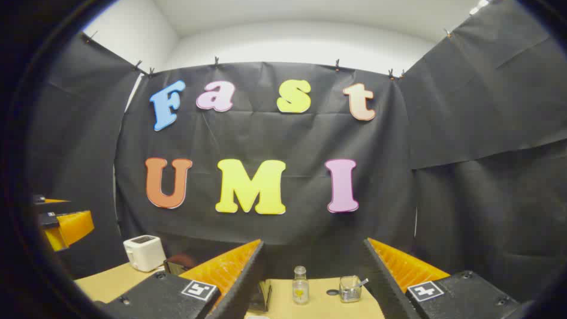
Q1. Checking: how far is pixel (365, 47) from my camera right now?
A1. Maybe 134.0 cm.

Q2. Pixel (466, 240) or pixel (384, 79), which one's closer?
A2. Pixel (466, 240) is nearer.

Q3. Can you tell how far pixel (165, 253) is from the camera?
A3. 79.9 cm, roughly.

Q4. depth of pixel (395, 68) relative to pixel (418, 162), how much more
A4. Pixel (395, 68) sits 32.5 cm further back.

